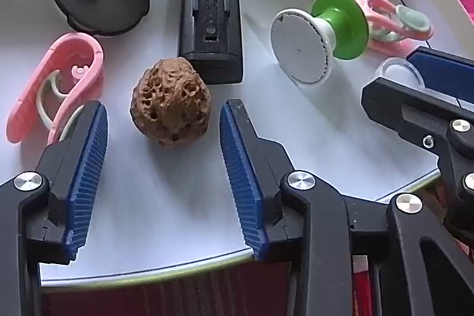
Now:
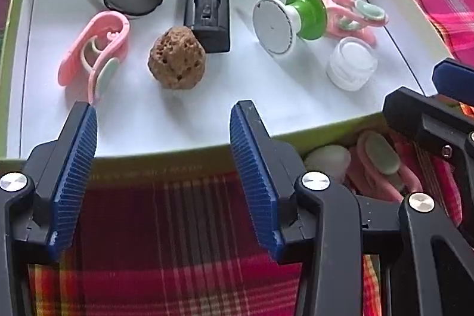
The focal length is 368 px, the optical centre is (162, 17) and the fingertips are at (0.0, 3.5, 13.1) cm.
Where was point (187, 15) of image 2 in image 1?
[184, 35]
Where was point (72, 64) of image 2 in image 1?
[25, 114]
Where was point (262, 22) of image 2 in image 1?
[285, 42]
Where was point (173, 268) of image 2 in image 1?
out of view
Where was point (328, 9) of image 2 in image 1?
[367, 19]
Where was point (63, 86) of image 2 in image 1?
[15, 142]
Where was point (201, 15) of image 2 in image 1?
[204, 36]
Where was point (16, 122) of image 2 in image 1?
out of view
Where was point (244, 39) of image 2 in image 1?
[258, 60]
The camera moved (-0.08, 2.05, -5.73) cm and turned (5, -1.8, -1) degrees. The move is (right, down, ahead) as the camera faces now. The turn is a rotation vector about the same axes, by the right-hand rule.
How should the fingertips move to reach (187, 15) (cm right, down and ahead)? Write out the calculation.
Same point in image 1: (184, 35)
Lens distortion: small
Without the rotation = (184, 35) rotated by (-5, 1.8, 1) degrees = (195, 68)
Disparity in y = 68 - 15 = 53 px
Pixels from centre = 68 - 17 = 51 px
Depth = (focal length · move down - pixels from centre · move ahead) / disparity = (368 · 2.05 - 51 · (-5.73)) / 53 = (754.4 - (-292.23)) / 53 = 1046.63 / 53 = 19.7 cm
Right of the camera = (x - centre x) · depth / focal length = (187 - 162) · 19.7 / 368 = 1.3 cm
Down from the camera = (y - centre y) · depth / focal length = (15 - 17) · 19.7 / 368 = -0.1 cm
From the fingertips = (right, down, depth) - fingertips = (1.3, -0.1, 19.7) - (0.0, 3.5, 13.1) = (1.3, -3.6, 6.6) cm
Between the fingers? no
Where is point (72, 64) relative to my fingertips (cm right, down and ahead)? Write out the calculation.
Same point in image 1: (25, 114)
Lens distortion: significant, but it mostly cancels in the depth
Without the rotation = (25, 114) rotated by (-5, 1.8, 1) degrees = (33, 146)
Disparity in y = 146 - 64 = 82 px
Pixels from centre = 146 - 17 = 129 px
Depth = (focal length · move down - pixels from centre · move ahead) / disparity = (368 · 2.05 - 129 · (-5.73)) / 82 = (754.4 - (-739.17)) / 82 = 1493.57 / 82 = 18.2 cm
Right of the camera ≈ -4.6 cm
Down from the camera ≈ 2.4 cm
From the fingertips = (right, down, depth) - fingertips = (-4.6, 2.4, 18.2) - (0.0, 3.5, 13.1) = (-4.6, -1.1, 5.1) cm
Between the fingers? no
